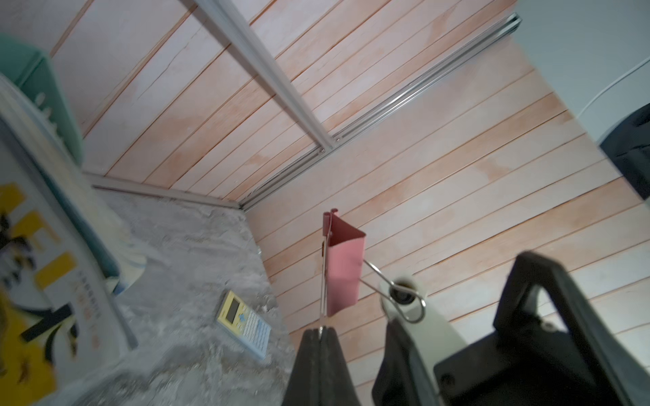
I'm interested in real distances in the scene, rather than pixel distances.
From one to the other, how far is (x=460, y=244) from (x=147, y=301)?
0.724 meters

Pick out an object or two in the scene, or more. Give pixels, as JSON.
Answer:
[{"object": "pink binder clip", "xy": [343, 267]}]

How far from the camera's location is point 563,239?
55.3 cm

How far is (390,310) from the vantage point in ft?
0.608

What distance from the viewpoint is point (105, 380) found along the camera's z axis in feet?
1.026

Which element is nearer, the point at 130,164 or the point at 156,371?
the point at 156,371

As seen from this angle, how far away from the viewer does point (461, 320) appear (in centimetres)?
59.9

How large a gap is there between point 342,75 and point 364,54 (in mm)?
59

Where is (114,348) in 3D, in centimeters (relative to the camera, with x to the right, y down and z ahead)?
(-12.7, 8.2, 14.1)

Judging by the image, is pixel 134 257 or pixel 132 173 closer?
pixel 134 257

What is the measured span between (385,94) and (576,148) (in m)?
0.481

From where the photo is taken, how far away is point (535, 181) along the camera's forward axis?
1.894ft

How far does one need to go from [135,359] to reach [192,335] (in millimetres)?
101

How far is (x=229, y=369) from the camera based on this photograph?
0.478 meters

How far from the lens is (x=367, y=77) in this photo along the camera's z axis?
1.853 ft

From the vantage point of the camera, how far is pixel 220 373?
45.7 centimetres

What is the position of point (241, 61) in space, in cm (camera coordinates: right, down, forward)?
(-13.4, -23.8, 39.4)

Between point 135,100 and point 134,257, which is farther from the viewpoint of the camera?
point 135,100
